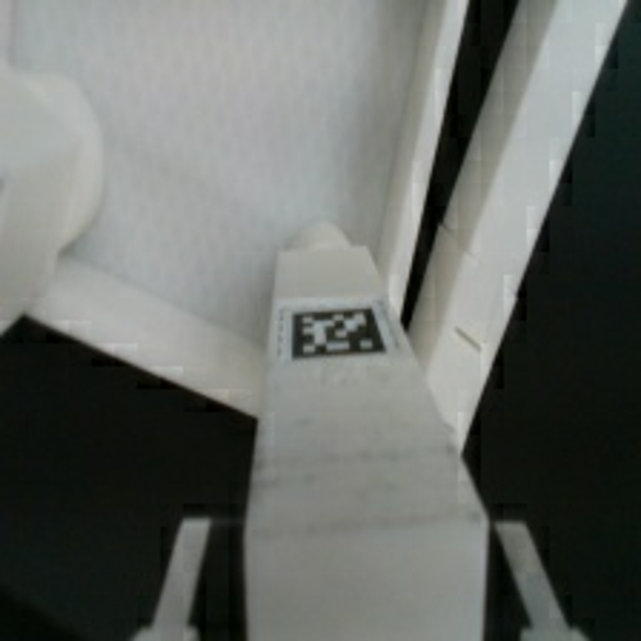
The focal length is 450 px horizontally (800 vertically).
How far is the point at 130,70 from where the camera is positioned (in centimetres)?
16.5

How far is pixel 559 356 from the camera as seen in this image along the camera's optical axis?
0.646 ft

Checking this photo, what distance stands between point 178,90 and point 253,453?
0.089 metres

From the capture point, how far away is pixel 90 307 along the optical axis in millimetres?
160

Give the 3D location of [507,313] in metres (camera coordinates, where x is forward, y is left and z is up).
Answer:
(0.162, -0.065, 0.000)

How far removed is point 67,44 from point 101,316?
0.186 feet

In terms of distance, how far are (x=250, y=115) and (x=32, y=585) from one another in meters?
0.154

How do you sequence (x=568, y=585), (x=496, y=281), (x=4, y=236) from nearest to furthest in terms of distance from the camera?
(x=4, y=236) < (x=496, y=281) < (x=568, y=585)

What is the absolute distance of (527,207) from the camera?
0.156 meters

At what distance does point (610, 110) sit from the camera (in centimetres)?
18.1

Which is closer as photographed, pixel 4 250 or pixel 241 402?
pixel 4 250

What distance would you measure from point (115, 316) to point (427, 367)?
0.372 ft

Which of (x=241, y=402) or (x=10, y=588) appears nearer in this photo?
(x=241, y=402)

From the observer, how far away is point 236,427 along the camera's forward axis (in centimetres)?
19.5

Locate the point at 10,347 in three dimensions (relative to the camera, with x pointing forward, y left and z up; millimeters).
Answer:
(184, 128, -7)

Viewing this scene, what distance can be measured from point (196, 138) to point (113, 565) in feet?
0.377

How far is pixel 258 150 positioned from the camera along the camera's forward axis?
17.3 centimetres

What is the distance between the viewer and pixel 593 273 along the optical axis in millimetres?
192

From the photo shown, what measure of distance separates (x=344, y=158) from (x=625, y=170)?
115 millimetres

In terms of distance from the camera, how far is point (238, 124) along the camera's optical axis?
0.171 m

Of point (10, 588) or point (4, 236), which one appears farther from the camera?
point (10, 588)

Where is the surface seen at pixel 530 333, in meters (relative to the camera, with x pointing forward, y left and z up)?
(0.194, -0.088, -0.004)

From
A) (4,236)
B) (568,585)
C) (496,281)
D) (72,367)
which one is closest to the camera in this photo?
(4,236)
